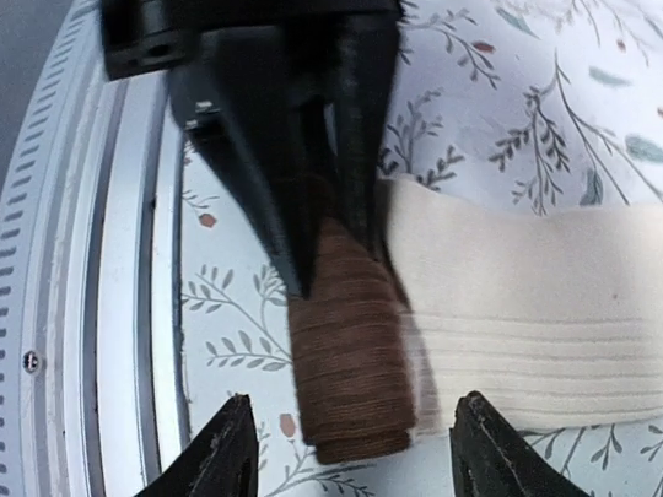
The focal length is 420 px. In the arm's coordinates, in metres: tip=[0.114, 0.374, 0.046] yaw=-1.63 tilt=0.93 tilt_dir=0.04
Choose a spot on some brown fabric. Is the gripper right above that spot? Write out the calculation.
Brown fabric: pixel (356, 410)
Spot straight below the gripper: (359, 412)
Offset right in the image ~ 0.000 m
Offset up in the image ~ 0.000 m
Image right, in the arm's axes = (cos(yaw), sin(yaw)) = (cos(-1.63), sin(-1.63)) = (-0.059, -0.998)
Image up, in the arm's axes = (-sin(yaw), cos(yaw)) = (0.998, -0.059)
Move = offset right * image right + offset up * image up = 0.000 * (-0.059, -0.998) + 0.000 * (0.998, -0.059) = (0.000, 0.000) m
Goal = tip + move = (0.114, 0.374) + (0.000, 0.000) = (0.114, 0.374) m
Length of the move = sqrt(0.000**2 + 0.000**2) = 0.000 m
Lined up (within 0.02 m)? 0.000 < 0.02, so yes
